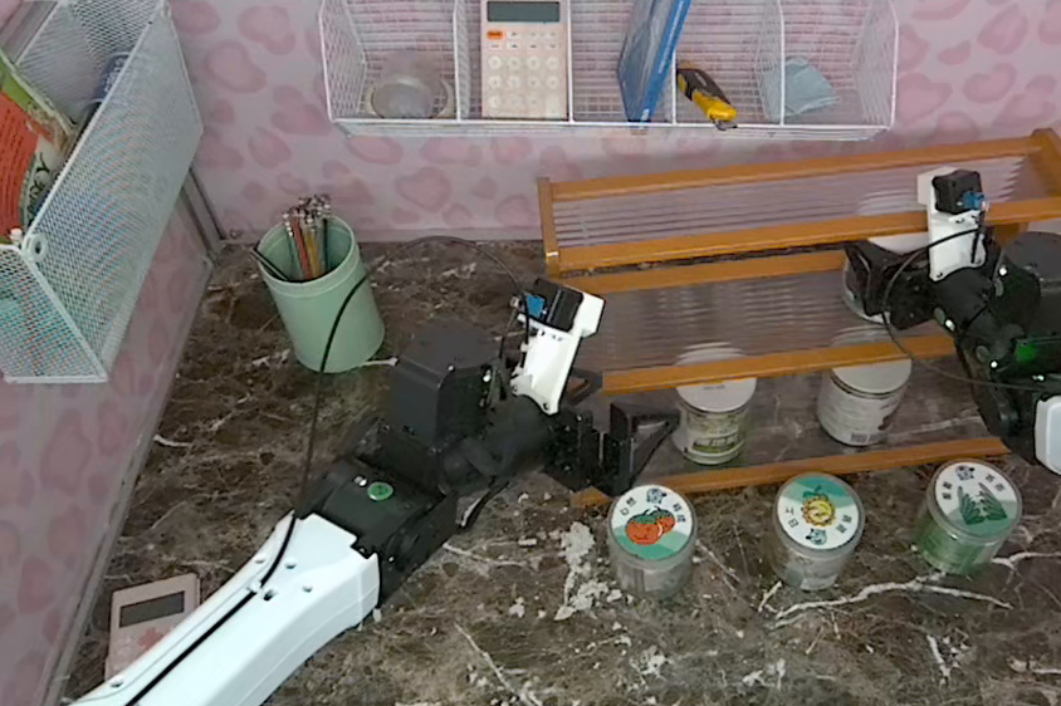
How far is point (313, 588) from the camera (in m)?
0.518
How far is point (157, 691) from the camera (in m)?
0.454
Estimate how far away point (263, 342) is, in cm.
113.3
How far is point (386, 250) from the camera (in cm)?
122.9
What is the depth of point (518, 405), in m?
0.684
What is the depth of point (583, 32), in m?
1.004
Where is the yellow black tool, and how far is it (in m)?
(708, 98), 0.947 m
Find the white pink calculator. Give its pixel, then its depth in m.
(527, 70), 0.961 m
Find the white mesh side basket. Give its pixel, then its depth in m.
(52, 300), 0.738 m
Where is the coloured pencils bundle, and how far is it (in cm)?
(307, 217), 100.8 cm
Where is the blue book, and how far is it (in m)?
(661, 11), 0.873 m
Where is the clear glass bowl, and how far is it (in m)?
(405, 96), 0.972 m
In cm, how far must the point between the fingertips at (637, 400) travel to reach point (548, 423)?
10.9
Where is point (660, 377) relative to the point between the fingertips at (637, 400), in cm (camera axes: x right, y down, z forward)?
2.4, -1.0, 11.8
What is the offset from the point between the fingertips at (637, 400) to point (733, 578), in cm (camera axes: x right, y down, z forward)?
9.9, 19.2, 16.6
